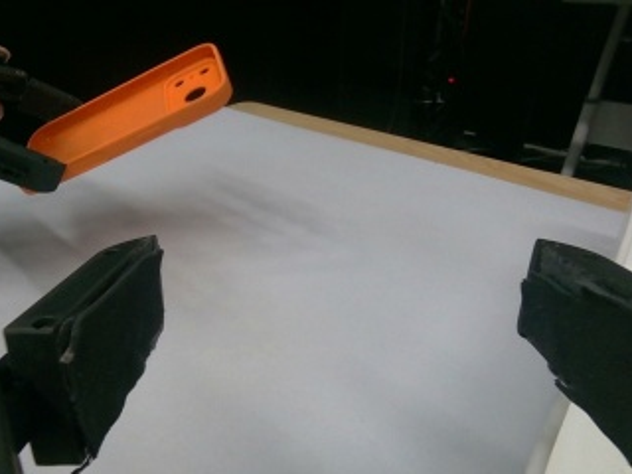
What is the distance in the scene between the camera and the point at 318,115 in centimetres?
165.2

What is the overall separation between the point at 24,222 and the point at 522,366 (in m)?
0.398

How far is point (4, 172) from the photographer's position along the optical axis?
23.9 cm

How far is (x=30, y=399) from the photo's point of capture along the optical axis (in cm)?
6.1

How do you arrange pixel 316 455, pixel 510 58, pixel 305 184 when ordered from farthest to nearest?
pixel 510 58
pixel 305 184
pixel 316 455

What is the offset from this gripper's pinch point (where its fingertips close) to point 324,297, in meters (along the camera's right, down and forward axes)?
(0.002, 0.033, 0.171)

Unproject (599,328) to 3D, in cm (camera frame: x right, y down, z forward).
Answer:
(4.7, 1.5, 7.3)

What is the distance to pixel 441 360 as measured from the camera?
0.788 ft

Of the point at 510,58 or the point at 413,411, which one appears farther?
the point at 510,58

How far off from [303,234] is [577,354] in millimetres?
277

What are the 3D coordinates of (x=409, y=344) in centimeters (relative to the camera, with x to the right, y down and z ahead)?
(5.4, 6.2, 24.9)

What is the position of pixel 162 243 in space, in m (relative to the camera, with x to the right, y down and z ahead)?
(-0.122, 0.005, 0.336)

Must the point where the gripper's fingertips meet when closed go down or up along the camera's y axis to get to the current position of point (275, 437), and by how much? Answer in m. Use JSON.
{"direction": "down", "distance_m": 0.088}

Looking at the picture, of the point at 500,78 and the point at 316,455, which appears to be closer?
the point at 316,455

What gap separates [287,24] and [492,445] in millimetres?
1547

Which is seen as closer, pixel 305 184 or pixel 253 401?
pixel 253 401

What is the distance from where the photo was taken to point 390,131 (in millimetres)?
1618

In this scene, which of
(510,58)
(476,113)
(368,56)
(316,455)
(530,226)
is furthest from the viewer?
(476,113)

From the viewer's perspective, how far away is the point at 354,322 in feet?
0.867

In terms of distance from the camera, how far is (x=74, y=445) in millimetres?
63

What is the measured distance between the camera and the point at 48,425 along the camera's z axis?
0.203 feet

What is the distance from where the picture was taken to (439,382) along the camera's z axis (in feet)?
0.747

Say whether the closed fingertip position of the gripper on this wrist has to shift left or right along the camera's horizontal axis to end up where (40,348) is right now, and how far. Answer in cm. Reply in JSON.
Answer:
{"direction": "left", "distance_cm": 4.2}

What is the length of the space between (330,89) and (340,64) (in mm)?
99

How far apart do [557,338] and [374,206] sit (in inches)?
12.03

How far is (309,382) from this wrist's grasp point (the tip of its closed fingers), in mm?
134

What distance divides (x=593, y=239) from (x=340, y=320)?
219mm
